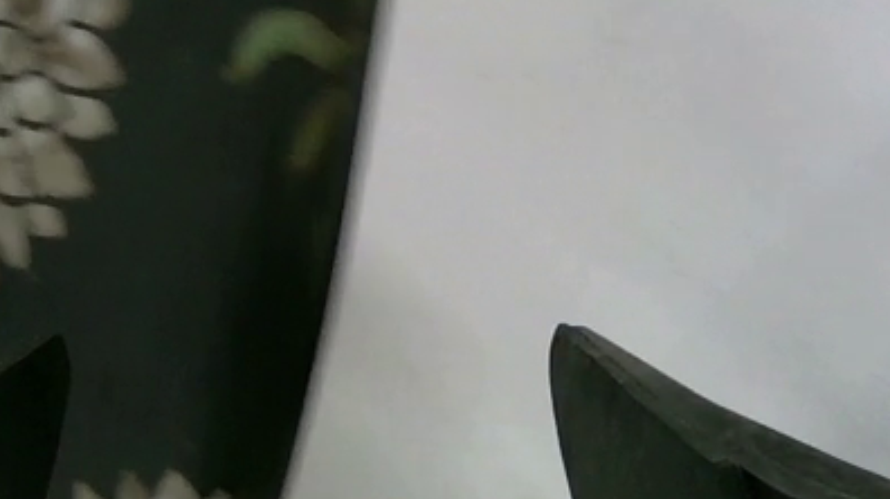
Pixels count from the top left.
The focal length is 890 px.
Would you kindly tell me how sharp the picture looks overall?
Soft and somewhat blurry

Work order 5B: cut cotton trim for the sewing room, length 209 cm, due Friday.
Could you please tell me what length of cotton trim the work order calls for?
The work order calls for 209 cm of cotton trim.

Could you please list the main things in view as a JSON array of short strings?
["dark surface with a floral pattern", "plain white sheet-like surface", "dark gripper fingers"]

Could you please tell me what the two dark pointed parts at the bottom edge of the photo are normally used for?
They are normally used for grasping and holding objects.

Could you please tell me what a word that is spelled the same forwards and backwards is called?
A palindrome

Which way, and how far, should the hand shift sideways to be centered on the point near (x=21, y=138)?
left: 6.2 cm

